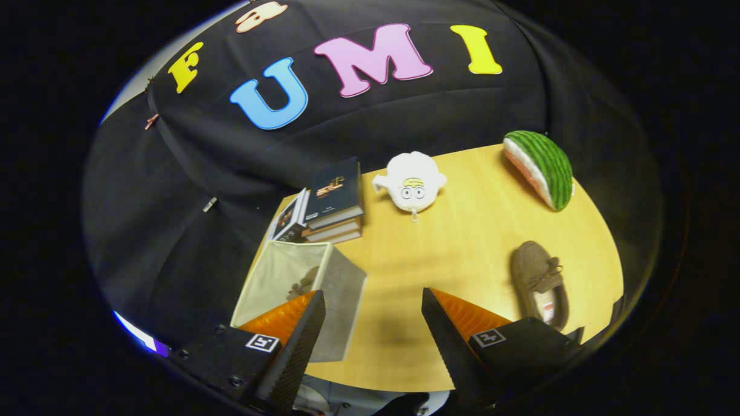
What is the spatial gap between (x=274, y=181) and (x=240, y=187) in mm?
221

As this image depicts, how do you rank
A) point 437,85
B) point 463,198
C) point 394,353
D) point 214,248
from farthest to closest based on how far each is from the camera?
point 214,248
point 437,85
point 463,198
point 394,353

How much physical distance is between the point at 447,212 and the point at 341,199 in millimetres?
282

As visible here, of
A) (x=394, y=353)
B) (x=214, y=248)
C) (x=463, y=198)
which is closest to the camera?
(x=394, y=353)

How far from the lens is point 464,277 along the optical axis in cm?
35.5

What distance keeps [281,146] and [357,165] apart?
0.40m

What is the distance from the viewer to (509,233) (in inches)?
14.73

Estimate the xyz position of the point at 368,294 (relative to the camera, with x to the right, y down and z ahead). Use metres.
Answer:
(-0.003, 0.224, 0.414)

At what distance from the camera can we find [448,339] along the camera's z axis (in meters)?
0.08

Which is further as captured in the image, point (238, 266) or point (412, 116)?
point (238, 266)

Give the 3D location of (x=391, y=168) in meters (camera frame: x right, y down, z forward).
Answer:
(0.061, -0.128, 0.551)

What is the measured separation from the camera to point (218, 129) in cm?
65.3

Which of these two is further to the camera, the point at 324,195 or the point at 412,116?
the point at 412,116

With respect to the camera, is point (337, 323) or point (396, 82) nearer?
point (337, 323)

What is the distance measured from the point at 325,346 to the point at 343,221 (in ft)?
1.11

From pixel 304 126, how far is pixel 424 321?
829mm

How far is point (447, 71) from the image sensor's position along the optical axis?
1.737 ft

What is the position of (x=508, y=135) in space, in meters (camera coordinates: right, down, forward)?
(0.412, -0.253, 0.454)

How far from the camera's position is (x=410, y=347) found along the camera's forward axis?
0.921 feet

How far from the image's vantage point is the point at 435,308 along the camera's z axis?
10.9 centimetres

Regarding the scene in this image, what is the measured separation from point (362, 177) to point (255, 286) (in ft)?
1.96

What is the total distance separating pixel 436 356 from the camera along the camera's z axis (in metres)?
0.24

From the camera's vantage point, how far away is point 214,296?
26.52 inches
